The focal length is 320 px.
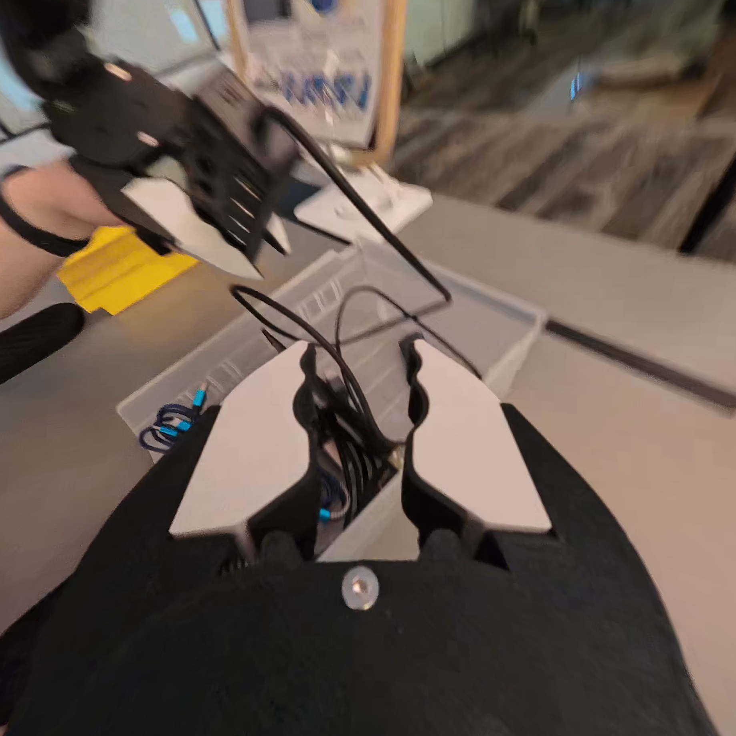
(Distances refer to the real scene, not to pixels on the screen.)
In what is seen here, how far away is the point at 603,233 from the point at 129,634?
6.197ft

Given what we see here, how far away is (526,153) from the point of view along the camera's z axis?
6.658 feet

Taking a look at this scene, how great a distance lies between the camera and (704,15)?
2.785m

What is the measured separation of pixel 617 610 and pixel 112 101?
1.041ft

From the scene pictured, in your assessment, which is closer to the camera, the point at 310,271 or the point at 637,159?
the point at 310,271

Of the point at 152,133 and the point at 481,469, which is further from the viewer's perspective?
the point at 152,133

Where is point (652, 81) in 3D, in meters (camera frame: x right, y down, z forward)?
(1.966, -1.991, 2.217)

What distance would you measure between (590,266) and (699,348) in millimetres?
139

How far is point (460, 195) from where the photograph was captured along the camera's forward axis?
1.899 meters

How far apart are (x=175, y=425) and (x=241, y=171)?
0.715 ft

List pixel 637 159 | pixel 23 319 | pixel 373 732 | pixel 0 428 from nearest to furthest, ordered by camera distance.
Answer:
pixel 373 732
pixel 0 428
pixel 23 319
pixel 637 159

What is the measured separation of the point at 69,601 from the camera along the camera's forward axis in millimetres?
52

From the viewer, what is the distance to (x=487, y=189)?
1.880 metres

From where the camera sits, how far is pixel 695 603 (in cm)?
20.7

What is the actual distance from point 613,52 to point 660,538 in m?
4.223

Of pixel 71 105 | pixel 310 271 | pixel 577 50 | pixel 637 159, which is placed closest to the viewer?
pixel 71 105

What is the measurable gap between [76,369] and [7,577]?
0.275 m

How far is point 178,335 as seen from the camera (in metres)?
0.473

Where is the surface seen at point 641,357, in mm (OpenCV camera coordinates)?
(258, -11, 309)

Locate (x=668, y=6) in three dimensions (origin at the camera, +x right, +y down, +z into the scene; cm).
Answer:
(293.7, -355.4, 312.5)

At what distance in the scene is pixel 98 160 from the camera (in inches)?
7.53

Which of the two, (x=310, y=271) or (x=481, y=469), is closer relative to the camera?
(x=481, y=469)

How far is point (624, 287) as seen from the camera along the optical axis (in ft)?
1.180
